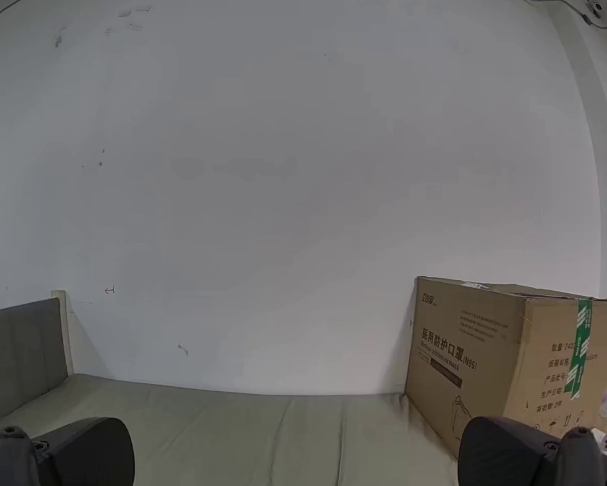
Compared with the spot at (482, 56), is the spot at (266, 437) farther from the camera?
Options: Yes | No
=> No
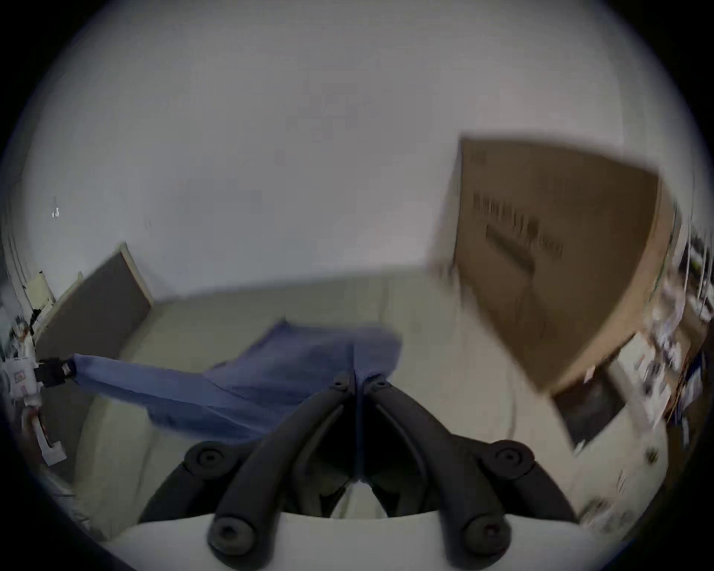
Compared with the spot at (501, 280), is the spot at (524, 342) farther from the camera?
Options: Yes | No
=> No
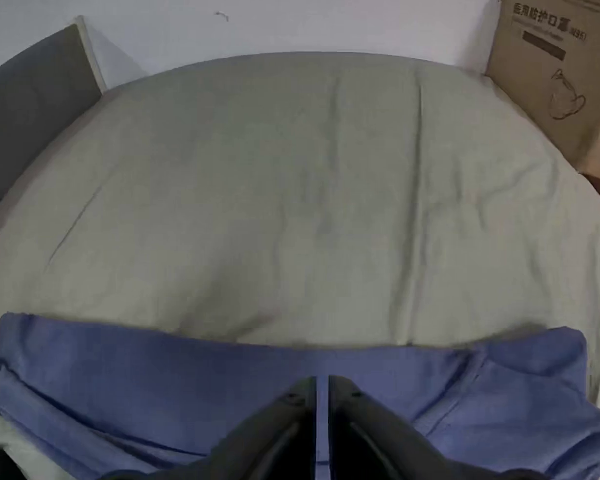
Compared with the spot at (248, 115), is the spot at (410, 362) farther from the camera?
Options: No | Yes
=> No
